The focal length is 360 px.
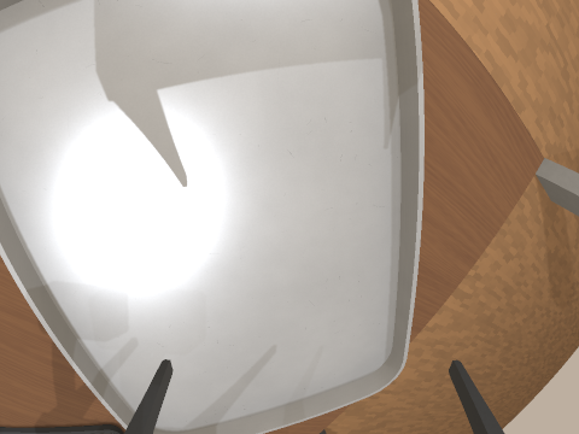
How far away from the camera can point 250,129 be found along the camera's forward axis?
0.162 metres

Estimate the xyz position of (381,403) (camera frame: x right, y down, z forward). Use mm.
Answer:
(514, 1035, 1744)

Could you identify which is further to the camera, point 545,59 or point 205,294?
point 545,59

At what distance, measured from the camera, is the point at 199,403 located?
0.236 metres

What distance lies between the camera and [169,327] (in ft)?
0.647

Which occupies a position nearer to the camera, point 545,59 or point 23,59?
point 23,59

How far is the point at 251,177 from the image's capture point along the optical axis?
173 millimetres

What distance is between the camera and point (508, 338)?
6.380 feet

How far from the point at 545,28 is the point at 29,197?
163.3cm

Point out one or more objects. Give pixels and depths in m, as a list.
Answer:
- tray (202, 193): 0.168 m

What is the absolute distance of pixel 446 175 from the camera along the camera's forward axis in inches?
8.41

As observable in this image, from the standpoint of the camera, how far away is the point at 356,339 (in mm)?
252

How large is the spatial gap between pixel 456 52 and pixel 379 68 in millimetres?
57

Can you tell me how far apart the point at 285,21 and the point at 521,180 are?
219 millimetres

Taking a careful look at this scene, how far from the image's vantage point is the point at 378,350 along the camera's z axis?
267mm

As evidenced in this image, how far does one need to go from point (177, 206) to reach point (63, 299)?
0.089 m

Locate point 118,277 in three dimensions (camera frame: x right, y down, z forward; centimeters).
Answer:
(-9.2, 3.3, 17.4)
